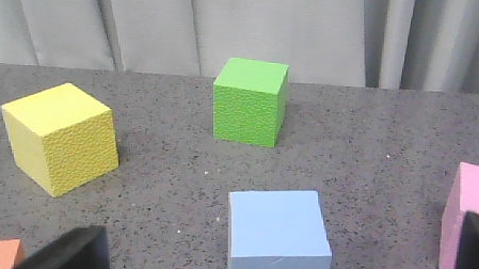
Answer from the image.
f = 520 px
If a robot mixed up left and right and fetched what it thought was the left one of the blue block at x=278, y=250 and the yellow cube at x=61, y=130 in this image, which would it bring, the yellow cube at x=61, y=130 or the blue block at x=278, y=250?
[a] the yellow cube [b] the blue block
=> [b] the blue block
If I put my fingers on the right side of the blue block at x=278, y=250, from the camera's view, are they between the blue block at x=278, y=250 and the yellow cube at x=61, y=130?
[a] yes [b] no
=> [b] no
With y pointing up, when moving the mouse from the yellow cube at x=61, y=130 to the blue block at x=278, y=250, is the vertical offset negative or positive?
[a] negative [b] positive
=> [a] negative
